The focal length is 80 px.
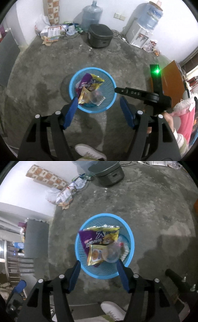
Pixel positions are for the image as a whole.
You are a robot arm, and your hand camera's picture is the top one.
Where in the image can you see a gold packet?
(84, 96)

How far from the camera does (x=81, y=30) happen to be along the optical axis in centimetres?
84.9

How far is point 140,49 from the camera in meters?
1.043

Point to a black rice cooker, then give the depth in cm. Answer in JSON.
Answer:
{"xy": [100, 36], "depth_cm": 63.6}

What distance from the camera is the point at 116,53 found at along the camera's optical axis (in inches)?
33.35

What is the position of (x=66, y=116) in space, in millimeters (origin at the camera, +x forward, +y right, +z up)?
(81, -41, -48)

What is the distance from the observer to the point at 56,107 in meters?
0.486

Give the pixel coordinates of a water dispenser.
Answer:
[139, 33]

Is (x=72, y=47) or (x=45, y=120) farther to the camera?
(x=72, y=47)

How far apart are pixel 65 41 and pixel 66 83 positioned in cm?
54.7

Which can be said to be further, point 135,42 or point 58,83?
point 135,42

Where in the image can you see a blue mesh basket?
[93,68]

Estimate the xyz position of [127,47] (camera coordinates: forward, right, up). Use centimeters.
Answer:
(96.8, 40.7, 44.1)

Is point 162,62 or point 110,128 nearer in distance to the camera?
point 110,128

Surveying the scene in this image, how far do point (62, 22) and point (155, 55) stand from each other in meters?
1.835

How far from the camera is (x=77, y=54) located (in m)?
0.718

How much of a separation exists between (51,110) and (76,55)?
1.857ft

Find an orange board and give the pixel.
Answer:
(170, 81)

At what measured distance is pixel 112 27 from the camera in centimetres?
103.8

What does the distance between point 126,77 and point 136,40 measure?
0.669m

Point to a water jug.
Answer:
[92,16]

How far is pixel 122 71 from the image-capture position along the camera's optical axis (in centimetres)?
75.6

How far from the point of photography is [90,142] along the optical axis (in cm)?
43.8
